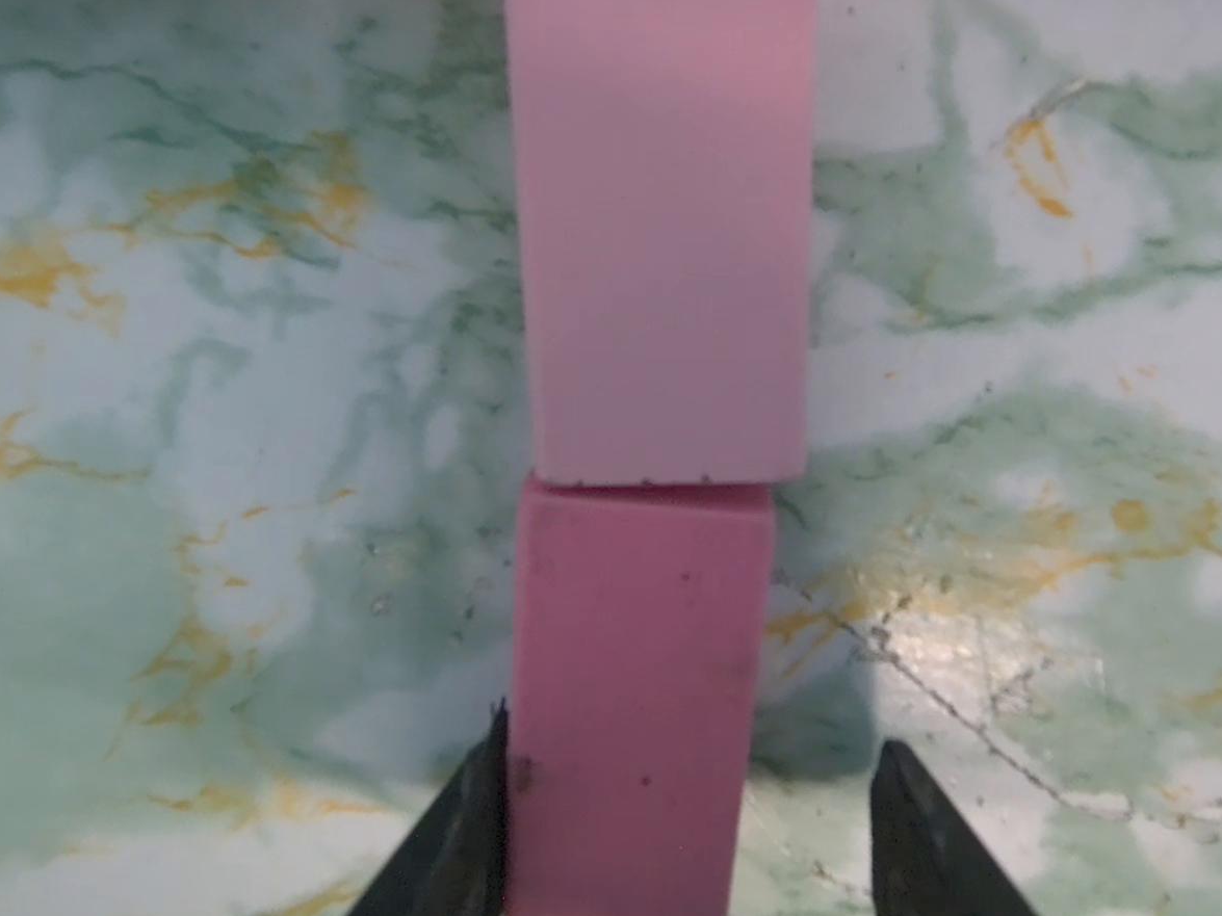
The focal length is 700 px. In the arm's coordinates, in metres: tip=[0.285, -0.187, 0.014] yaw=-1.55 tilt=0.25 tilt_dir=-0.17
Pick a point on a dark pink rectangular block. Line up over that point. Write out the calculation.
Dark pink rectangular block: at (638, 725)
Where the gripper would land: (679, 779)
Gap right in the image ~ -0.006 m
Gap up in the image ~ 0.017 m
Image right, in the arm's axes = (cos(yaw), sin(yaw)) = (cos(-1.55), sin(-1.55)) = (0.021, -1.000)
Image up, in the arm's axes = (-sin(yaw), cos(yaw)) = (1.000, 0.021)
Move = gap right * image right + gap up * image up = -0.006 * (0.021, -1.000) + 0.017 * (1.000, 0.021) = (0.017, 0.006) m
New position = tip + move = (0.285, -0.187) + (0.017, 0.006) = (0.302, -0.181) m
Distance to move = sqrt(0.017**2 + 0.006**2) = 0.018 m
Already lined up (within 0.02 m)? 0.018 < 0.02, so yes
